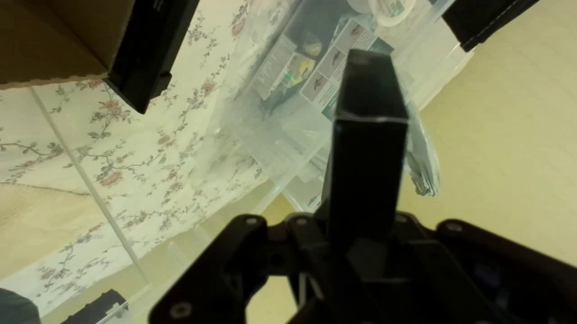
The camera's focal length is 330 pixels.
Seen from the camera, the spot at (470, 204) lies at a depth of 154.4 cm.
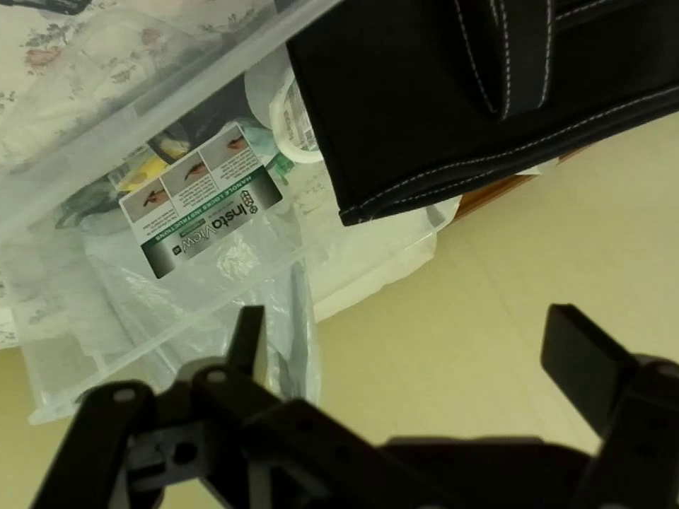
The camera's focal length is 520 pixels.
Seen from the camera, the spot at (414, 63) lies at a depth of 36.5 cm.
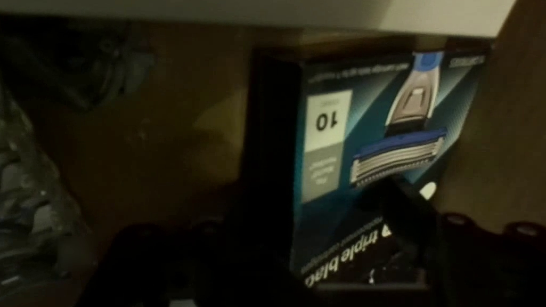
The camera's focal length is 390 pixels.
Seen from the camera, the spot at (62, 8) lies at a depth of 6.5 cm.
